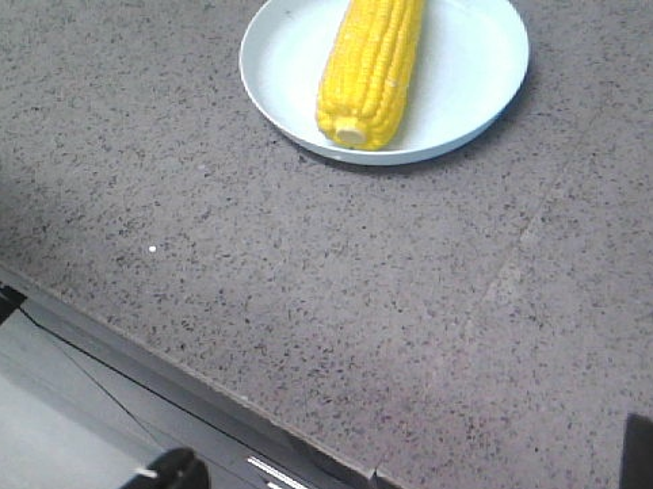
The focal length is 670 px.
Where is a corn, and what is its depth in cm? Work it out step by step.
Location: (370, 67)
Endpoints: (327, 61), (409, 79)
Size in the image = sqrt((409 - 327)**2 + (79 - 61)**2) = 84 px
Real size ~ 4.9 cm
Depth = focal length * real size / size in the image = 670 * 4.9 / 84 = 39.1 cm
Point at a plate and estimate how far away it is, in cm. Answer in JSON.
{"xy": [472, 54], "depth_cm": 44.7}
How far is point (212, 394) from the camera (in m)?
0.345
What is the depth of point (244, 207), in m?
0.390
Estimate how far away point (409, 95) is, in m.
0.430
